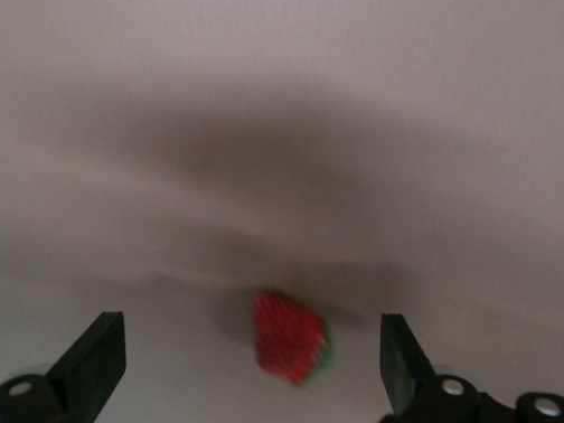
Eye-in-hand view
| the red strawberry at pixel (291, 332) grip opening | 30 millimetres |
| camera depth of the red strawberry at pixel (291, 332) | 176 millimetres |
